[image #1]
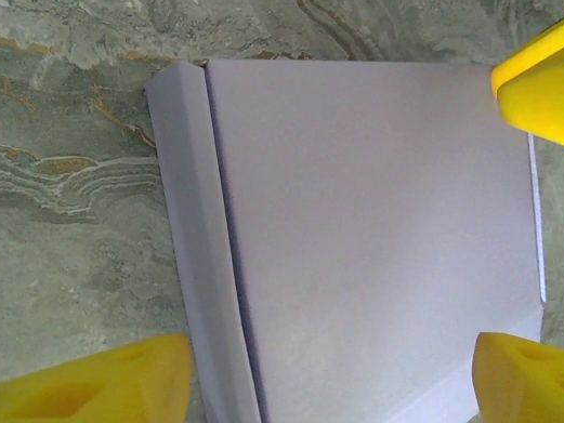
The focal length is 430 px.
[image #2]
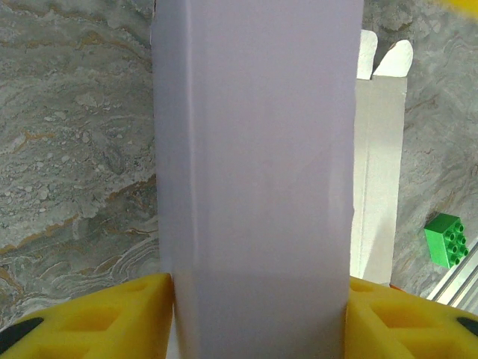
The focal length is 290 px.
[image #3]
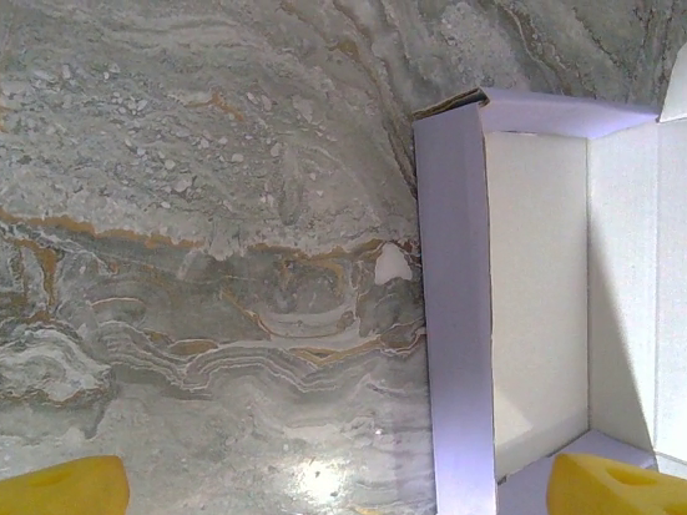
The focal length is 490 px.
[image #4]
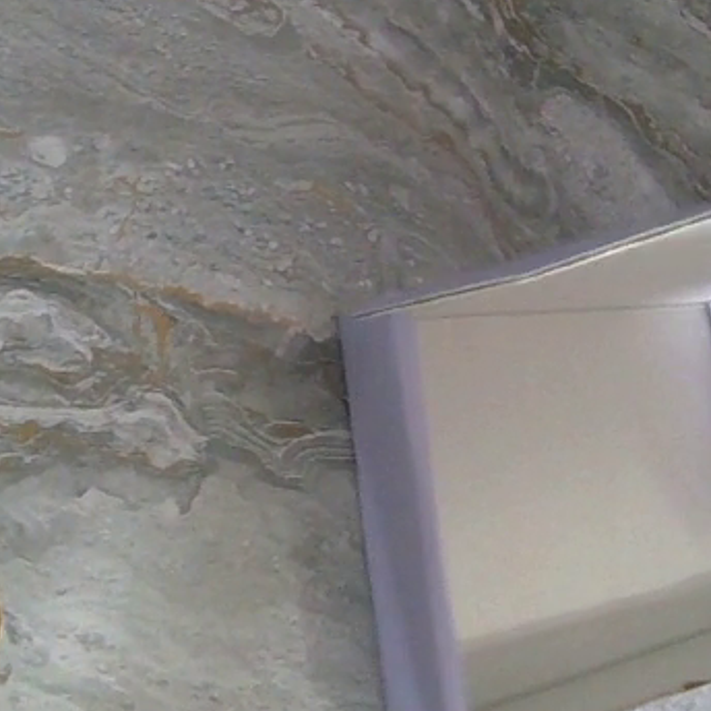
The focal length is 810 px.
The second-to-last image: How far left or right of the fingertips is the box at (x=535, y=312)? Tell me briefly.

Around 11.4 centimeters to the right.

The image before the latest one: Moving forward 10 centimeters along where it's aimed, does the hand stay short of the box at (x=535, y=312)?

yep

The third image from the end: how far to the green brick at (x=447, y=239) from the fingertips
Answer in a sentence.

It measures 29.6 centimeters.

